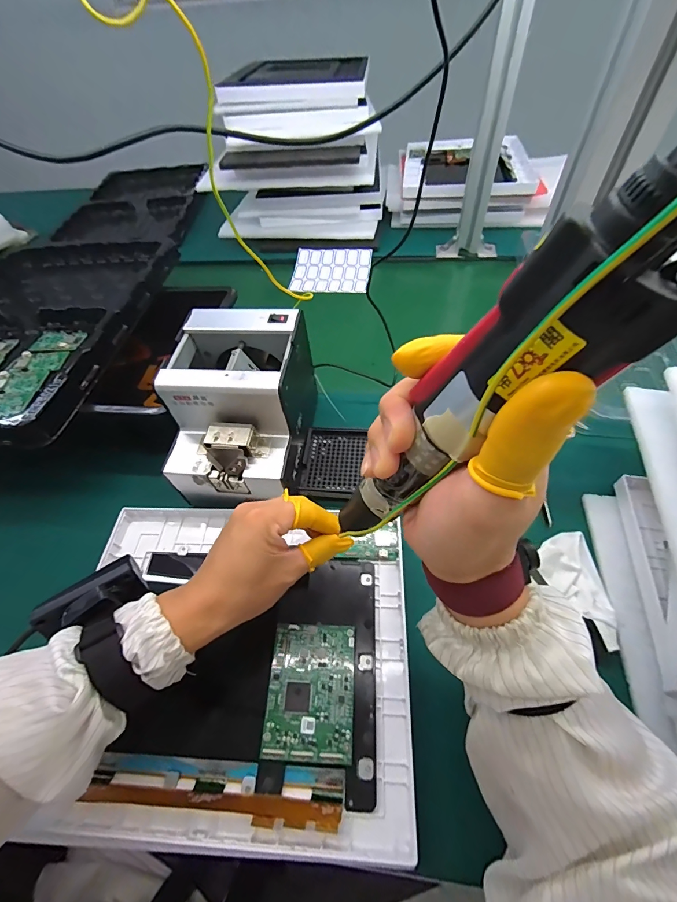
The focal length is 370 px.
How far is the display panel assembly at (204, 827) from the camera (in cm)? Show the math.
Endpoints: (16, 838), (416, 838)
Physical size ≈ 36.0 cm
Apparent size = 416 - 16 = 400 px
Distance = focal length · physical size / apparent size = 370 · 36.0 / 400 = 33.3 cm
